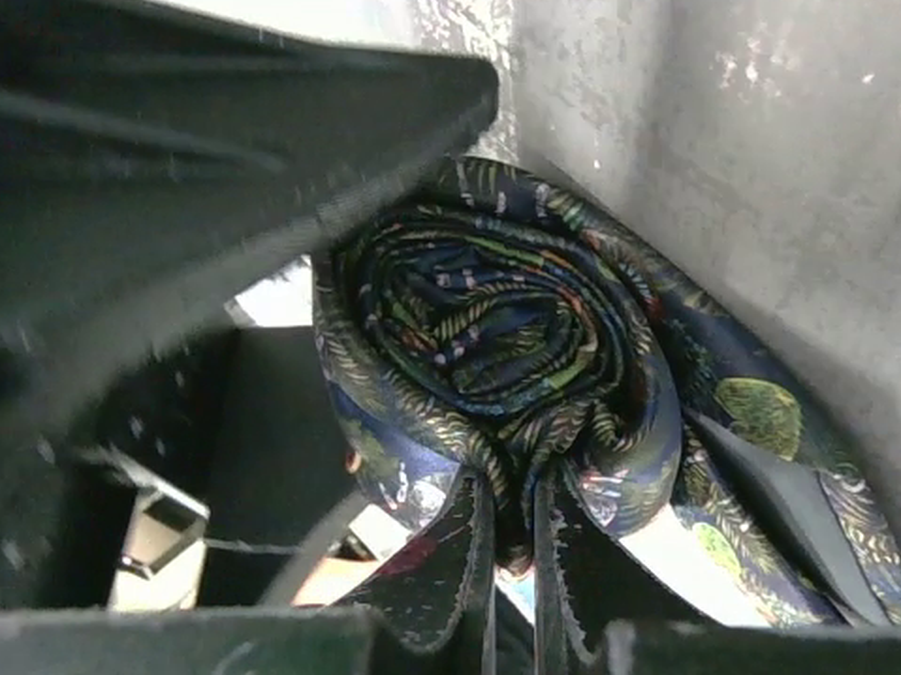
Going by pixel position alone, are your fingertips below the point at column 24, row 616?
No.
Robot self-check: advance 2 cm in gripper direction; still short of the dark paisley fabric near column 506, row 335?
No.
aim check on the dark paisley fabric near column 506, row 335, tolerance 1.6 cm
No.
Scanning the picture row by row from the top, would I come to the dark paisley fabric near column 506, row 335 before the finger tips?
Yes.
